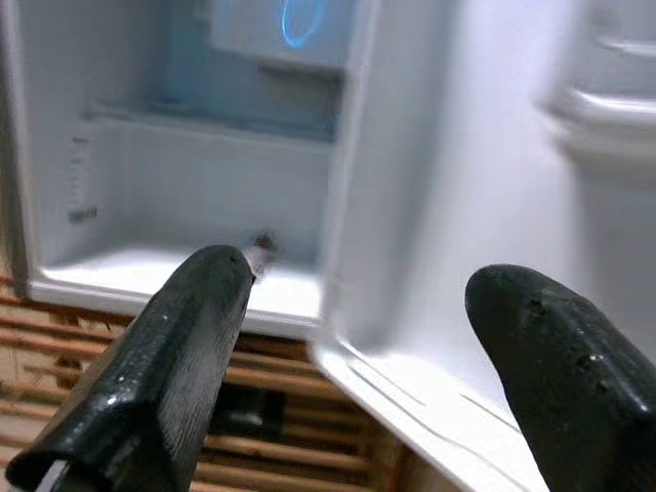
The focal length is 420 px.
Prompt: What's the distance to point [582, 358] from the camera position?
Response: 0.064 metres

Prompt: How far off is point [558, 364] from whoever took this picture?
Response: 0.069 metres

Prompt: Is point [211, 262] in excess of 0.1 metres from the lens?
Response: no

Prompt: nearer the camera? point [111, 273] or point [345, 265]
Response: point [345, 265]

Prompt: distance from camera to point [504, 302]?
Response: 0.085 metres

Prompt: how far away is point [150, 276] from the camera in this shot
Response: 0.529 metres

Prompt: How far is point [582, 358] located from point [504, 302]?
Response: 0.022 metres

